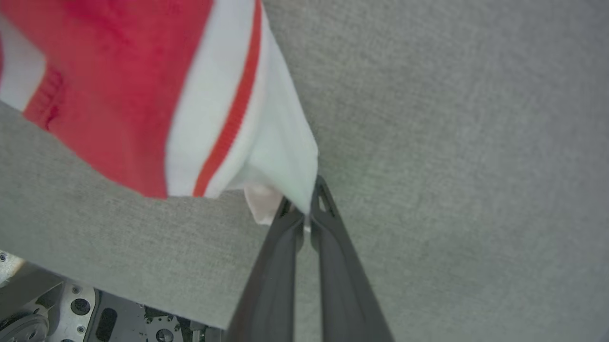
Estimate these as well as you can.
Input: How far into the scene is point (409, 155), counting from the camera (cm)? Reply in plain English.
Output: 11.5 cm, roughly.
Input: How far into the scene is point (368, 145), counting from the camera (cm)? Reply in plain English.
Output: 11.3 cm, roughly.
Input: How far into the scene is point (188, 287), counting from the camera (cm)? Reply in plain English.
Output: 11.9 cm, roughly.
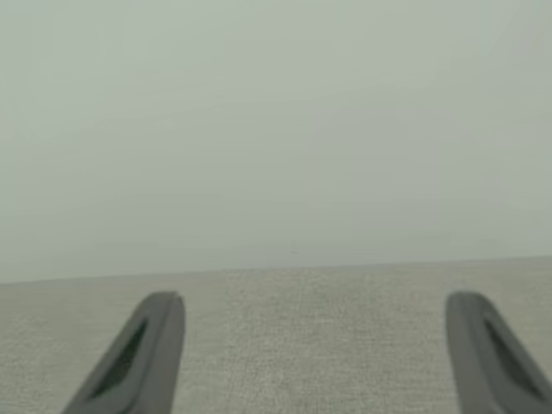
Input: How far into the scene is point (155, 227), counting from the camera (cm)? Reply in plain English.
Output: 72.6 cm, roughly.
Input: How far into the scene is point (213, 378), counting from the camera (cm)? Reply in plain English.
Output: 36.2 cm, roughly.
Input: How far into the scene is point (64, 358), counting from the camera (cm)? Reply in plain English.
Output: 40.6 cm, roughly.
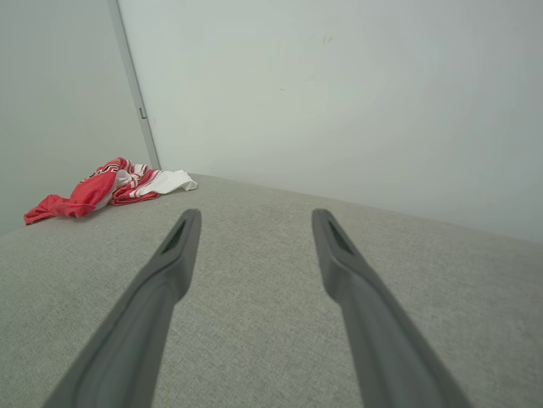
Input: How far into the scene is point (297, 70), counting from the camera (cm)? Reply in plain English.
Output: 59.9 cm, roughly.
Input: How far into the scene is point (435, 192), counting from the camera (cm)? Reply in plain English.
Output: 54.8 cm, roughly.
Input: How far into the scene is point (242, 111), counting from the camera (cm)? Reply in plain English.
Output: 72.0 cm, roughly.
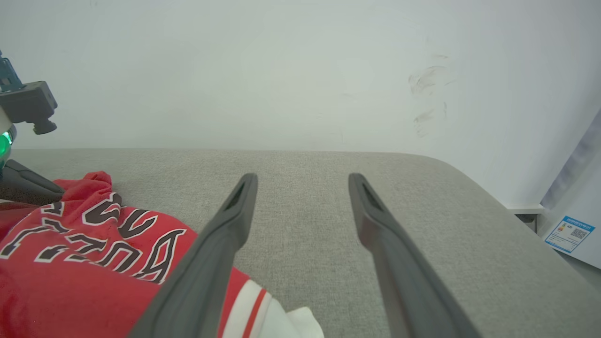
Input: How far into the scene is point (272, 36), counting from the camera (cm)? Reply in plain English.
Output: 49.2 cm, roughly.
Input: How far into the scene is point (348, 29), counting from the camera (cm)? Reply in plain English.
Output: 48.9 cm, roughly.
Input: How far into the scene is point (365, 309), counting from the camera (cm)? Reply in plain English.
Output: 18.3 cm, roughly.
